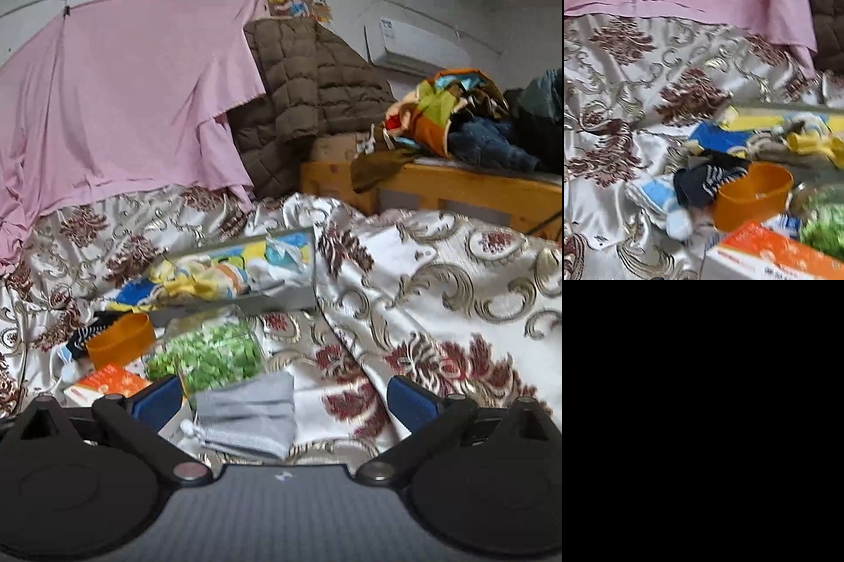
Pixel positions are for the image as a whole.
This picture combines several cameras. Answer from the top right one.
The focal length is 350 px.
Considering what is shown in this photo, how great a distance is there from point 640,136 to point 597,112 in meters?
0.094

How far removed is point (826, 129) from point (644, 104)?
1.133 ft

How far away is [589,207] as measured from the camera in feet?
1.156

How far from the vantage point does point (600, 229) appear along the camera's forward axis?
0.331 m

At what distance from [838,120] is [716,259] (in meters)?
0.468

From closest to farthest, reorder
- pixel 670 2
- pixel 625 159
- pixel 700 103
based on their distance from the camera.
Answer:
pixel 625 159, pixel 700 103, pixel 670 2

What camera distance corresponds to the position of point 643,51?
76.7cm

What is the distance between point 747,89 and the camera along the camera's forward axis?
742 millimetres

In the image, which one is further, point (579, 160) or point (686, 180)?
point (579, 160)

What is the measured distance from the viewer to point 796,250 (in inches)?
10.63

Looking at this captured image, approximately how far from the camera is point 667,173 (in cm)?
47.7

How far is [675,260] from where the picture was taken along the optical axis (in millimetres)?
299

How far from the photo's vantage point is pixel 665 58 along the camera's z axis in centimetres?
76.3

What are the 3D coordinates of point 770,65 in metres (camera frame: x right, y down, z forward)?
(0.153, -0.182, 0.817)

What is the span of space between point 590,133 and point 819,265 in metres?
0.435

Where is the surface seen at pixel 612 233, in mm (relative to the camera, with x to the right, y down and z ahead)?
(-94, 88, 329)

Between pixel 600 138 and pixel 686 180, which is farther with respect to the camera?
pixel 600 138

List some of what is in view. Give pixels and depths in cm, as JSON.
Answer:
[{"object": "sock", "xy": [709, 175], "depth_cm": 31.2}]
